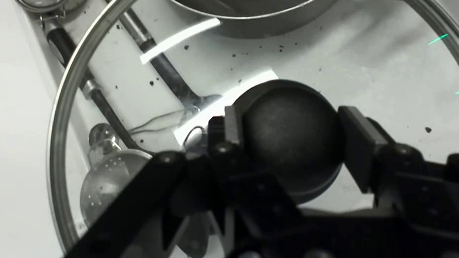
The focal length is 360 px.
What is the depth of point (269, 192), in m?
0.10
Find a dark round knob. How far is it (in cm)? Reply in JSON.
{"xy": [292, 127], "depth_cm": 16.0}
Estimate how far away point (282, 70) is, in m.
0.42
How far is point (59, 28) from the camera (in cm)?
45.4
